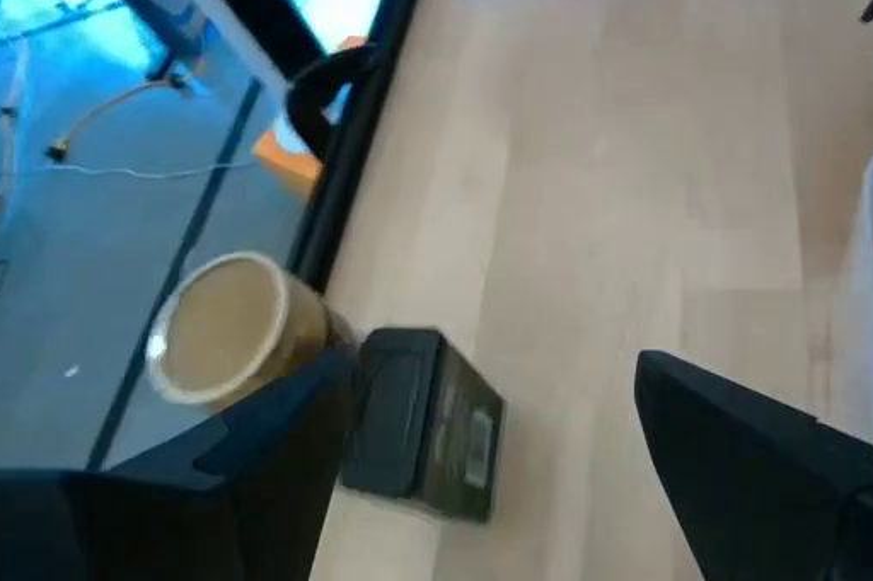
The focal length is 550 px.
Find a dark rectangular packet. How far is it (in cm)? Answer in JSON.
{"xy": [423, 419], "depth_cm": 17.9}
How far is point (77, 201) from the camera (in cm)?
216.8
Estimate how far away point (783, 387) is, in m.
0.21
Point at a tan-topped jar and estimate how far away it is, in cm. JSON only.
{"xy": [227, 329], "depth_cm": 18.9}
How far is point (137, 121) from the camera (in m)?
2.29
